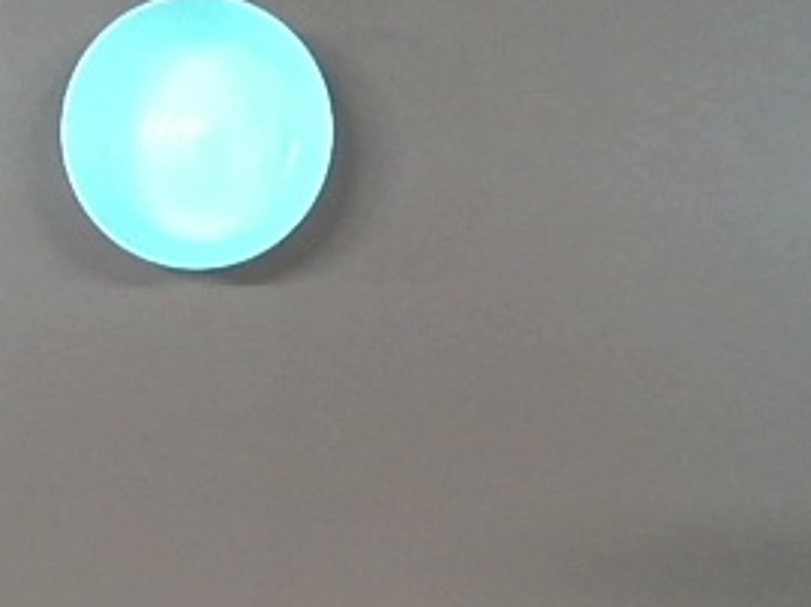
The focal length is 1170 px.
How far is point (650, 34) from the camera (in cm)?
53.4
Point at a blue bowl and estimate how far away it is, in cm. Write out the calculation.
Position in the image: (199, 124)
Opposite edges: (100, 34), (293, 227)
Size in the image = √((293 − 100)² + (227 − 34)²) = 273 px
True size ≈ 12.1 cm
Distance from the camera = focal length × true size / size in the image = 1170 × 12.1 / 273 = 51.9 cm
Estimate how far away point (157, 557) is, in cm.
57.5
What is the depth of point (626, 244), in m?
0.545
